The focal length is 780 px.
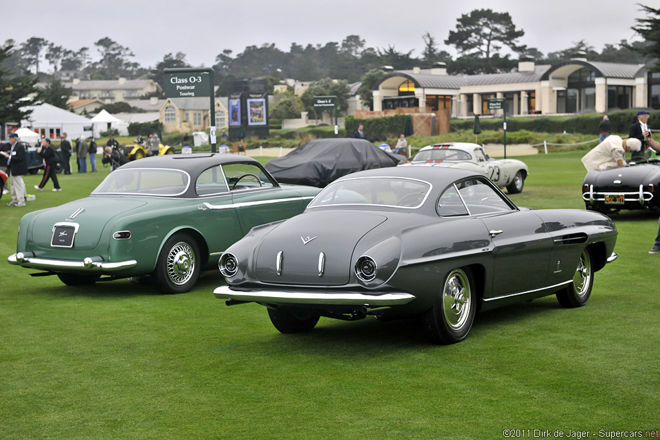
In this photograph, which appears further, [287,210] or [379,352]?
[287,210]

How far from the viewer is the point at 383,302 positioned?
18.7ft

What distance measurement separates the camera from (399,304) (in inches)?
226

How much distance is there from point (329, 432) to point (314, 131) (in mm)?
72745

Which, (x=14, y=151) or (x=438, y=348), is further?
(x=14, y=151)

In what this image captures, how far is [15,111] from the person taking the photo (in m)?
57.2

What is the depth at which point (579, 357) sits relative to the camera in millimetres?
5801

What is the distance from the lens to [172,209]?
30.7 feet

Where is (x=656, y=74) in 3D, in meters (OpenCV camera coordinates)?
(27.10, -12.09, 64.69)

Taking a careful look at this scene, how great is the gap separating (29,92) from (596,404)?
59.7 metres

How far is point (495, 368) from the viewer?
5.56 metres

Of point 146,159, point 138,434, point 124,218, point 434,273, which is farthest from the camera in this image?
point 146,159

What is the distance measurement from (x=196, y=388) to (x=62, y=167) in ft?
115

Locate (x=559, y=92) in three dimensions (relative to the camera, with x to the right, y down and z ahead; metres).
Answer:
(21.19, -11.80, 72.06)

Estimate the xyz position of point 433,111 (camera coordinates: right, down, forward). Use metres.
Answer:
(9.12, -9.55, 68.69)

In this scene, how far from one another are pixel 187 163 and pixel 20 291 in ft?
8.56

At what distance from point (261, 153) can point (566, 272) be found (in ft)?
154

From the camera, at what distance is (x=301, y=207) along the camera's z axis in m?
11.0

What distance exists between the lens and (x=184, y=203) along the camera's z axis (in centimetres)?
964

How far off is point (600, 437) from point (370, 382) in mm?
1620

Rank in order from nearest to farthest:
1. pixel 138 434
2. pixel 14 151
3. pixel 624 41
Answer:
pixel 138 434 → pixel 14 151 → pixel 624 41

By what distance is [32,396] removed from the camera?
17.1ft

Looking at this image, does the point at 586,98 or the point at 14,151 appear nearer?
the point at 14,151
